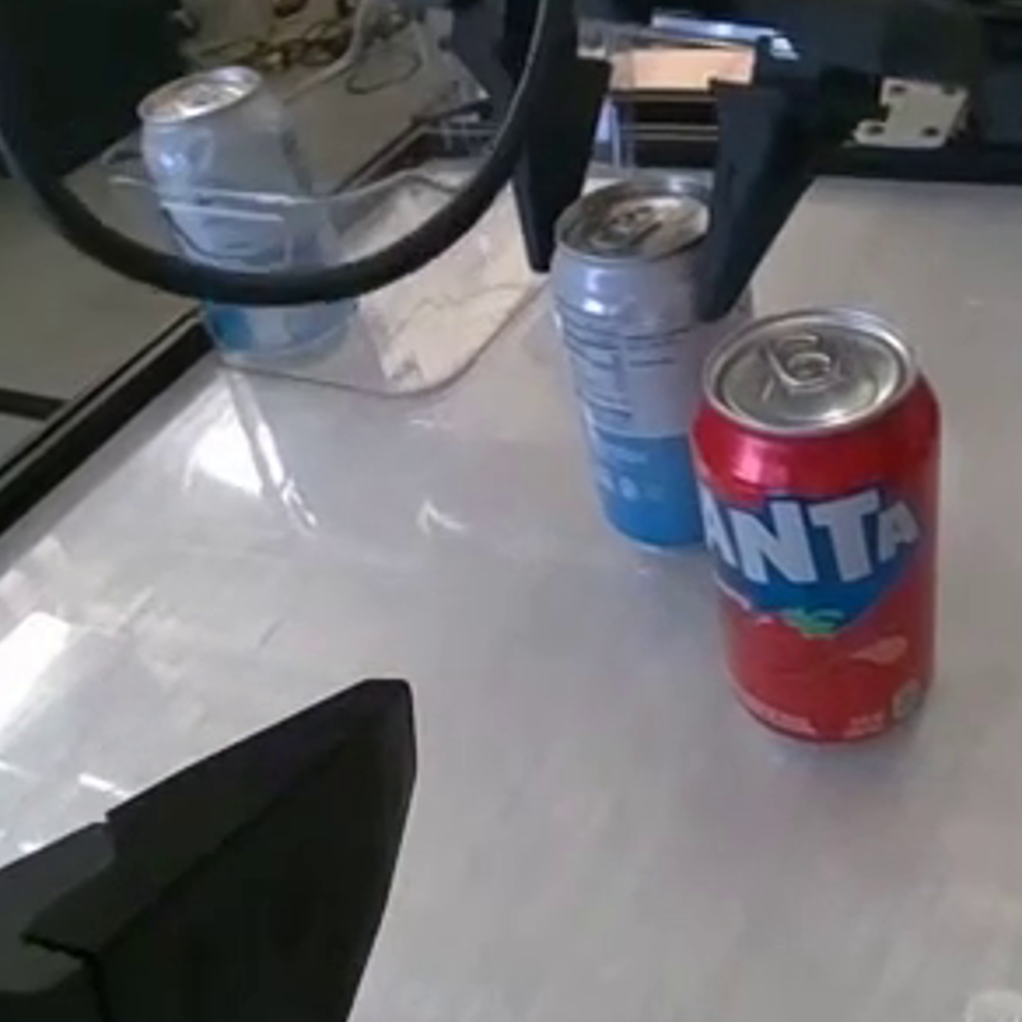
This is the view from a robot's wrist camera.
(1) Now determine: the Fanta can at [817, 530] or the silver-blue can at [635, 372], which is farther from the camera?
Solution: the silver-blue can
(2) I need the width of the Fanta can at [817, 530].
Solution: I'd estimate 0.061m.
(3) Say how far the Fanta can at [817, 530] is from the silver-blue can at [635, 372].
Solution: Roughly 0.117m in a straight line.
